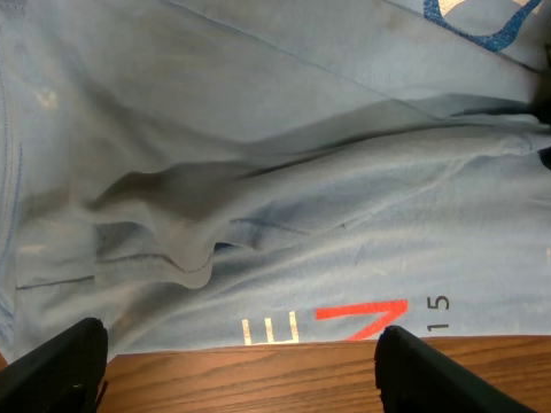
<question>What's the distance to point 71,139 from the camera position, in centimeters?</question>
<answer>About 17 centimeters</answer>
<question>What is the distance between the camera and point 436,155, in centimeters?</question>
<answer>About 19 centimeters</answer>
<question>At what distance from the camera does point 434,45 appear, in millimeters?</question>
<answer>About 175 millimeters</answer>
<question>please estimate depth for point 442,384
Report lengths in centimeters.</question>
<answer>About 7 centimeters</answer>
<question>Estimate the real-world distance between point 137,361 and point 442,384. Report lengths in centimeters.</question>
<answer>About 22 centimeters</answer>
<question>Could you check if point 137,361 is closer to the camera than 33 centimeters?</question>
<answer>Yes</answer>
